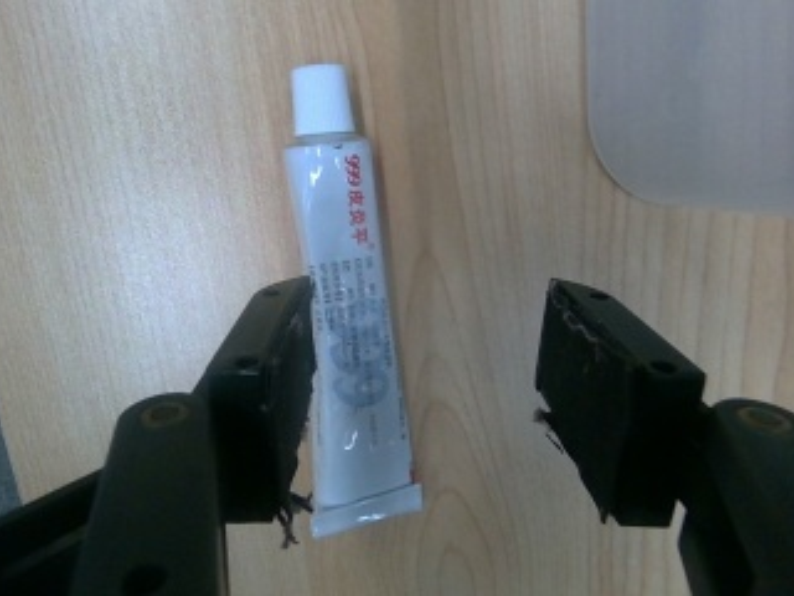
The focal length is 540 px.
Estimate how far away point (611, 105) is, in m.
0.151
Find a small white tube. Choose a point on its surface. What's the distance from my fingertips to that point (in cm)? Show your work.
Where the fingertips would meet: at (416, 329), depth ≈ 11.2 cm
Small white tube: at (368, 490), depth ≈ 15.8 cm
Ahead = object depth − fingertip depth = 15.8 − 11.2 = 4.6 cm
Right of the fingertips ≈ -1.0 cm
Down from the fingertips ≈ 5.0 cm
Distance = √(ahead² + right² + down²) = √(4.6² + (-1.0)² + 5.0²) = 6.9 cm
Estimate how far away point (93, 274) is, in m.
0.149
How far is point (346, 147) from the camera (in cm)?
12.8
